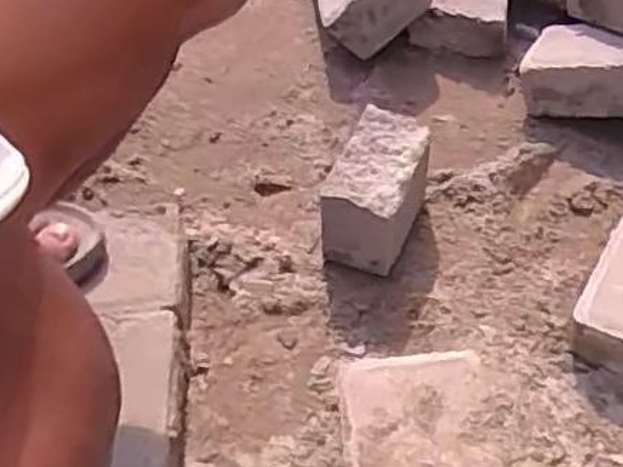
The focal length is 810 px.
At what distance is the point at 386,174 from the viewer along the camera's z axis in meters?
0.670

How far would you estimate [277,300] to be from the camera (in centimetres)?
70.7

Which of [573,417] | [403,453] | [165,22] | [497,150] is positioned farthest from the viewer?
[497,150]

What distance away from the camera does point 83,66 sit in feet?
1.277

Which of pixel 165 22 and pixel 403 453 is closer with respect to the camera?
pixel 165 22

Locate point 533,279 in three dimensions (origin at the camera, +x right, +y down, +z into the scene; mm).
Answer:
(196, 42, 698)

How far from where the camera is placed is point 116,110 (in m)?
0.411

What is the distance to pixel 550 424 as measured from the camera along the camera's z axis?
0.614 metres

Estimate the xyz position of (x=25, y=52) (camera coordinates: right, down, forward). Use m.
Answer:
(-0.122, -0.081, 0.382)

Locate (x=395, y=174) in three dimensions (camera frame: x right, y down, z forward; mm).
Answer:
(70, -48, 670)

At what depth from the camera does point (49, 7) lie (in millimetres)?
373

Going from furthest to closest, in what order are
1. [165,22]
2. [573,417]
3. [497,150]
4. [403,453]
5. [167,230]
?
[497,150] → [167,230] → [573,417] → [403,453] → [165,22]

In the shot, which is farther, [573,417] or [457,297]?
[457,297]

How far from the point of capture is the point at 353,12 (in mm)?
821

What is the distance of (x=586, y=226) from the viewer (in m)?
0.727

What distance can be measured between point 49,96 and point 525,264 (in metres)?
0.448

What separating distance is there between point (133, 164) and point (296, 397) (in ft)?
0.954

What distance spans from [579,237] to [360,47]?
1.018 feet

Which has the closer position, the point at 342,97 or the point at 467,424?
the point at 467,424

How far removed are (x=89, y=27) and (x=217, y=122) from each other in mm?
468

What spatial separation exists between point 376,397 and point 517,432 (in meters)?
0.122

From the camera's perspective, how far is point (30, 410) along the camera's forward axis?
309 mm

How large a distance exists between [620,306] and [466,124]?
0.906 feet
